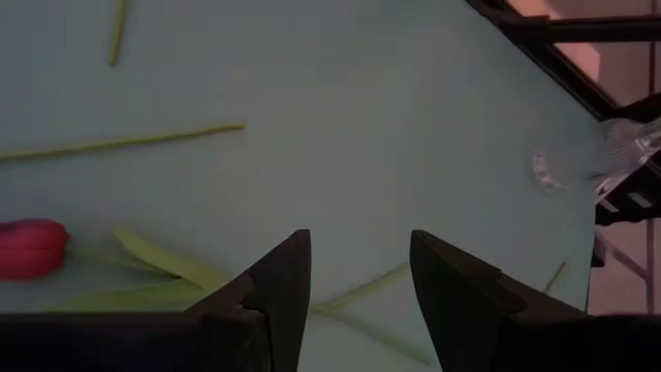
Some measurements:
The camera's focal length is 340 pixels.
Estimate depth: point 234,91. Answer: About 283 millimeters.
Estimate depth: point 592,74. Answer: About 507 millimeters.
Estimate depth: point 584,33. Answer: About 403 millimeters.
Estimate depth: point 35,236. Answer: About 184 millimeters.
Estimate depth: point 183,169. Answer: About 252 millimeters.
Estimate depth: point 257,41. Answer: About 303 millimeters.
